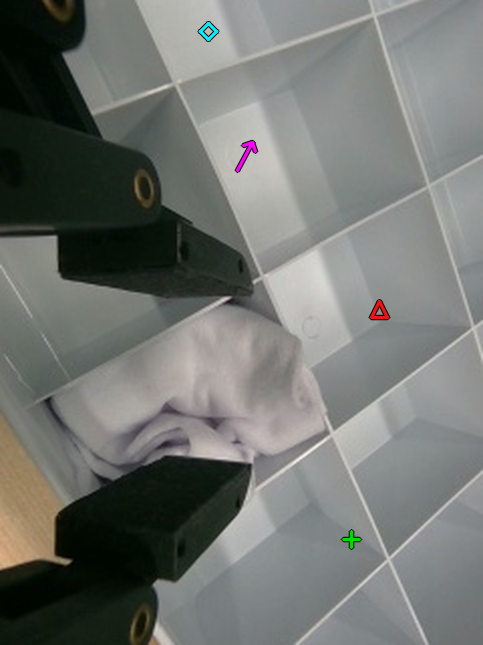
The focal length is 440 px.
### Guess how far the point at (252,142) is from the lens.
0.239 meters

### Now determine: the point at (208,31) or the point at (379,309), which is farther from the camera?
the point at (379,309)

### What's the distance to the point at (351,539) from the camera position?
0.239 meters

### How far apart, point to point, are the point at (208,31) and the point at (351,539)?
0.285 meters

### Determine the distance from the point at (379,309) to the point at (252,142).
0.128 meters

